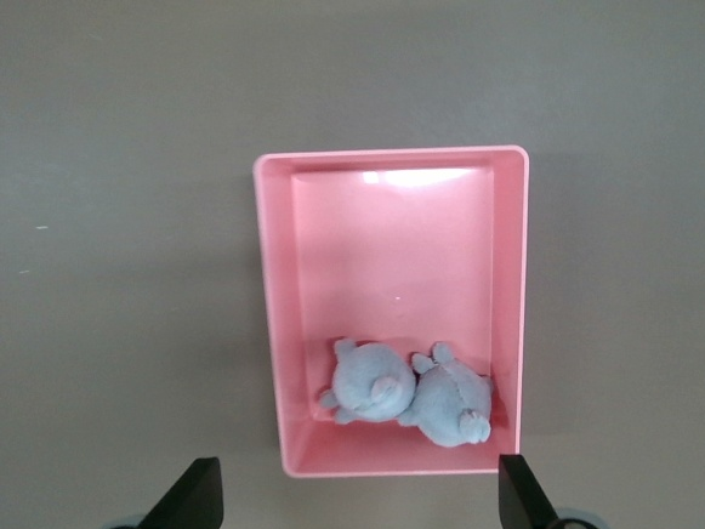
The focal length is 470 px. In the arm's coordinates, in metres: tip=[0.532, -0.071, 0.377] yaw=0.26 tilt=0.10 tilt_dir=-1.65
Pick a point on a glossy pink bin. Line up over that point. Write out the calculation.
Glossy pink bin: at (394, 248)
Where the gripper would land: (389, 274)
Gap right in the image ≈ 0.006 m
Gap up in the image ≈ 0.030 m
Image right, in the arm's axes = (cos(yaw), sin(yaw)) = (cos(0.26), sin(0.26)) = (0.966, 0.257)
Image up, in the arm's axes = (-sin(yaw), cos(yaw)) = (-0.257, 0.966)
Move = gap right * image right + gap up * image up = 0.006 * (0.966, 0.257) + 0.030 * (-0.257, 0.966) = (-0.002, 0.031) m
Goal = tip + move = (0.532, -0.071) + (-0.002, 0.031) = (0.530, -0.040) m
Length of the move = sqrt((-0.002)^2 + 0.031^2) = 0.031 m
Already lined up (within 0.02 m)? 0.031 >= 0.02, so no
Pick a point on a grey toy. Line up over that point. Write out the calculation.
Grey toy: at (449, 409)
Where the gripper would land: (389, 274)
Gap right in the image ≈ 0.063 m
Gap up in the image ≈ -0.132 m
Image right, in the arm's axes = (cos(yaw), sin(yaw)) = (cos(0.26), sin(0.26)) = (0.966, 0.257)
Image up, in the arm's axes = (-sin(yaw), cos(yaw)) = (-0.257, 0.966)
Move = gap right * image right + gap up * image up = 0.063 * (0.966, 0.257) + (-0.132) * (-0.257, 0.966) = (0.095, -0.111) m
Goal = tip + move = (0.532, -0.071) + (0.095, -0.111) = (0.627, -0.182) m
Length of the move = sqrt(0.095^2 + (-0.111)^2) = 0.146 m
Already lined up (within 0.02 m)? 0.146 >= 0.02, so no
